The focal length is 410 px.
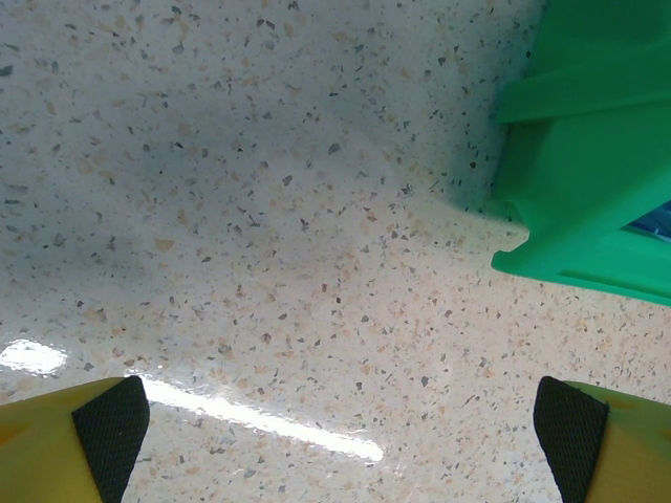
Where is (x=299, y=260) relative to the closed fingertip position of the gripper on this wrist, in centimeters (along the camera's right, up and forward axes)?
(-1.3, 3.1, 4.5)

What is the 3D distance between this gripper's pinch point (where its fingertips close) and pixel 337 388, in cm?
6.0

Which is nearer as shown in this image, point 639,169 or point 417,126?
point 639,169

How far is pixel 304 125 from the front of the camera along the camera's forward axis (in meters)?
0.13

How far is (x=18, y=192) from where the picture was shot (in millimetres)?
111

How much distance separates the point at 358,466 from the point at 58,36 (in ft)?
0.57

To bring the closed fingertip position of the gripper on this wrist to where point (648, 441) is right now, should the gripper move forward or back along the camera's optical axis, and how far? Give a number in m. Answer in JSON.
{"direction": "back", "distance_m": 0.031}

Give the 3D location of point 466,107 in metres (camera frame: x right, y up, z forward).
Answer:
(0.047, 0.052, 0.146)

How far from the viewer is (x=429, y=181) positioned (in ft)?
0.48

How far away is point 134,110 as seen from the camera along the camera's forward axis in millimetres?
116

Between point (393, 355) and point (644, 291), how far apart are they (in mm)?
92

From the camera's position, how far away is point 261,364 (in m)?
0.14

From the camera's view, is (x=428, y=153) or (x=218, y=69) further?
(x=428, y=153)

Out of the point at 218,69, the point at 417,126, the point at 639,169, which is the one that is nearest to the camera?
the point at 639,169

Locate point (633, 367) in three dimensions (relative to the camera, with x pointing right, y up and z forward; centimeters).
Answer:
(14.6, -5.7, 19.7)

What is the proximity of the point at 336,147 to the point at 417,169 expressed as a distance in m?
0.03

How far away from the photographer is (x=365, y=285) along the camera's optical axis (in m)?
0.15

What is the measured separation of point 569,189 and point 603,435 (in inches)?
2.71

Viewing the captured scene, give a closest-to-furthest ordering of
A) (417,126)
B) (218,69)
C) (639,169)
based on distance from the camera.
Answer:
(639,169) < (218,69) < (417,126)

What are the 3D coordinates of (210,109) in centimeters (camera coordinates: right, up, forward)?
(-3.7, 4.2, 12.2)

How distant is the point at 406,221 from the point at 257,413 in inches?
3.39

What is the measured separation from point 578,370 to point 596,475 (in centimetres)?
13.2

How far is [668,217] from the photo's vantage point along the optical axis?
0.404 feet

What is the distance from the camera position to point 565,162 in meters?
0.12

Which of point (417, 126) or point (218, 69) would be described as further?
point (417, 126)

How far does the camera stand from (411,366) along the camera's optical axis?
0.16 metres

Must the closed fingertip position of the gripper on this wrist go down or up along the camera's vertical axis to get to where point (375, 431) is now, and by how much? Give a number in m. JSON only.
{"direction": "down", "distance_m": 0.036}
